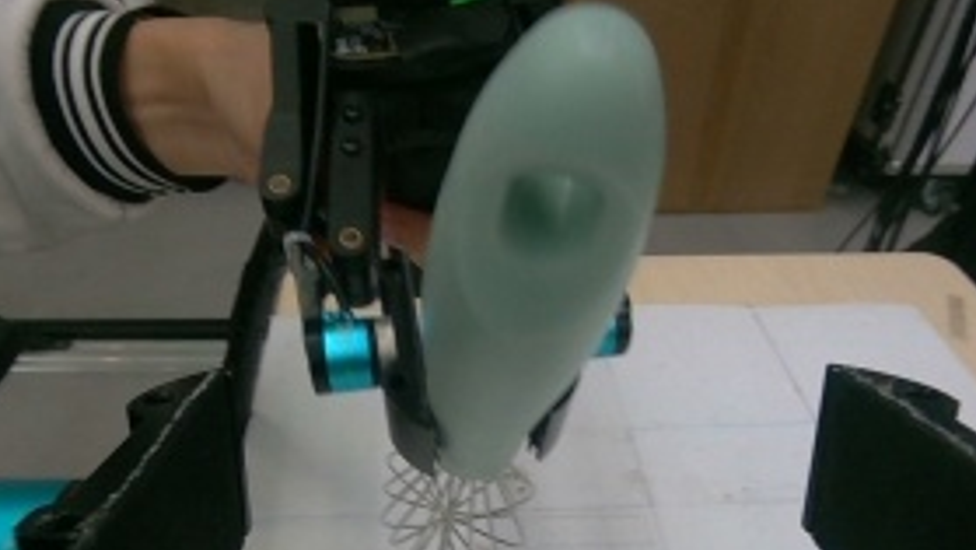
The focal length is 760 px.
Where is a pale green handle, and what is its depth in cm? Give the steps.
Pixel: (547, 197)
Endpoints: (438, 209), (628, 272)
Apparent size = sqrt((628 - 438)^2 + (272 - 209)^2) = 200 px
Physical size: about 2.6 cm
Depth = focal length * physical size / apparent size = 760 * 2.6 / 200 = 9.9 cm
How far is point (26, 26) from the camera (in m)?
0.28
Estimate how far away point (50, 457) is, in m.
1.36
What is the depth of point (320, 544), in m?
0.42
